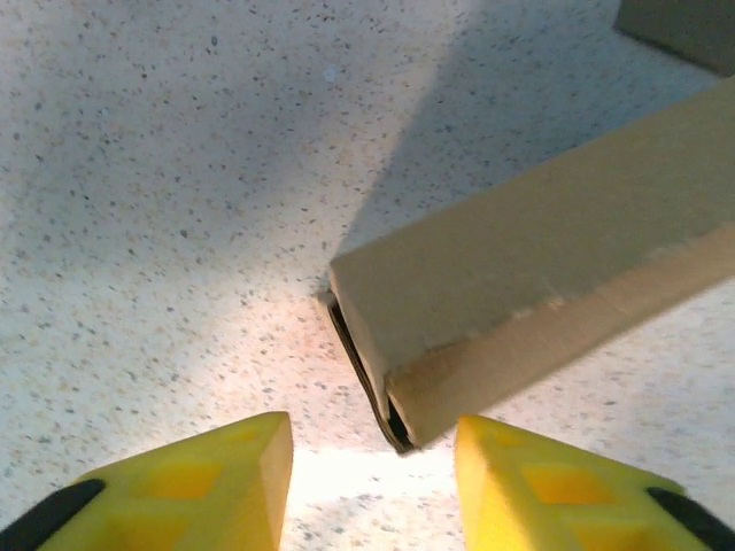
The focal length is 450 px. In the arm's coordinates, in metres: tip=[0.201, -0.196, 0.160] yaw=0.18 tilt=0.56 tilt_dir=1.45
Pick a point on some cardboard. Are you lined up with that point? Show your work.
Cardboard: at (695, 29)
Spot straight below the gripper: (324, 354)
Error right in the picture: about 0.224 m
Error up in the picture: about 0.195 m
Picture right, in the arm's axes = (cos(yaw), sin(yaw)) = (cos(0.18), sin(0.18)) = (0.984, 0.179)
Picture up, in the arm's axes = (-sin(yaw), cos(yaw)) = (-0.179, 0.984)
Move = error right * picture right + error up * picture up = 0.224 * (0.984, 0.179) + 0.195 * (-0.179, 0.984) = (0.186, 0.232) m
Target = tip + move = (0.201, -0.196) + (0.186, 0.232) = (0.387, 0.036) m
Length of the move = sqrt(0.186^2 + 0.232^2) = 0.297 m
Lined up (within 0.02 m)? 0.297 >= 0.02, so no
